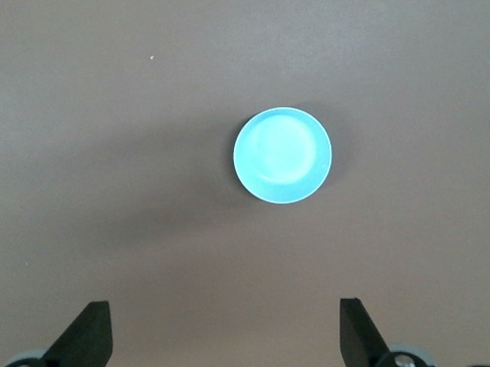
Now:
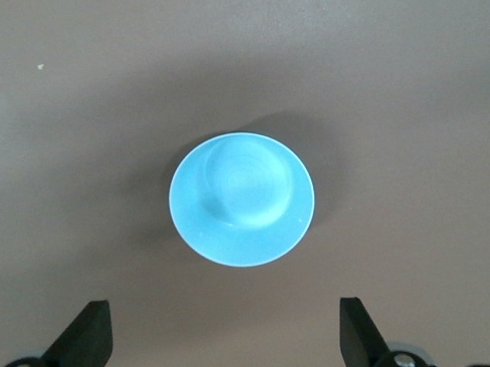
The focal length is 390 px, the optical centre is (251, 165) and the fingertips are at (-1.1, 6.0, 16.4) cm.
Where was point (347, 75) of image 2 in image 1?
[358, 79]
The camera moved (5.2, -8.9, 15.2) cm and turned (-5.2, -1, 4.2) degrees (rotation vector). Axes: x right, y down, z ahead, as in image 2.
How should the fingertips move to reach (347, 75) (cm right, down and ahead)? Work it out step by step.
Match in image 1: (358, 79)
Lens distortion: small
With the camera's turn undone = (358, 79) rotated by (5.2, 1, -4.2) degrees = (360, 32)
Shift in y = 32 - 75 = -43 px
Pixels from centre = 32 - 165 = -133 px
Depth = (focal length × move down - pixels from centre × move ahead) / shift = (390 × (-8.9) - (-133) × 15.2) / (-43) = (-3471 - (-2021.6)) / (-43) = -1449.4 / (-43) = 33.7 cm
Right of the camera = (x - centre x) × depth / focal length = (347 - 251) × 33.7 / 390 = 8.3 cm
Down from the camera = (y - centre y) × depth / focal length = (75 - 165) × 33.7 / 390 = -7.8 cm
Offset = (right, down, depth) - fingertips = (8.3, -7.8, 33.7) - (-1.1, 6.0, 16.4) = (9.4, -13.8, 17.3) cm
Is that point where the fingertips would close? no
